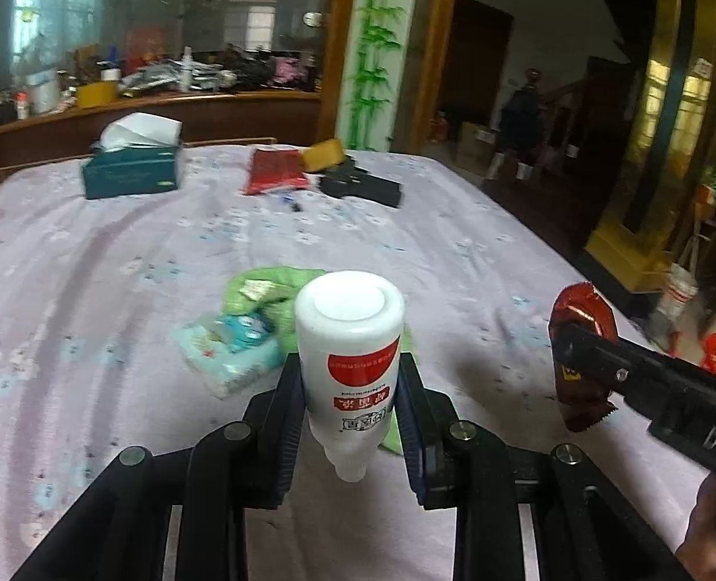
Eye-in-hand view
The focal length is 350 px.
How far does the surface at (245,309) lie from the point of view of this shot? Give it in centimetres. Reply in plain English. 21.9 centimetres from the camera.
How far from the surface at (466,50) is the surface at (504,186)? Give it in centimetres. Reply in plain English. Best guess: 231.0 centimetres.
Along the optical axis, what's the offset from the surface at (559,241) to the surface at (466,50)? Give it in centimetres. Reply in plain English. The surface at (466,50) is 151.7 centimetres farther back.
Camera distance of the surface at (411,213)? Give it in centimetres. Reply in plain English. Roughly 44.3 centimetres from the viewpoint.
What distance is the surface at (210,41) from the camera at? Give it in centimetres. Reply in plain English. It's about 67.2 centimetres away.
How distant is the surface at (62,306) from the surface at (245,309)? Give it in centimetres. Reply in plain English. I get 16.8 centimetres.
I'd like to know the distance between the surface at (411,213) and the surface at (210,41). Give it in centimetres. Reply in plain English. 72.4 centimetres
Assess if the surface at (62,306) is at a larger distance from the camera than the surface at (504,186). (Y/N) N
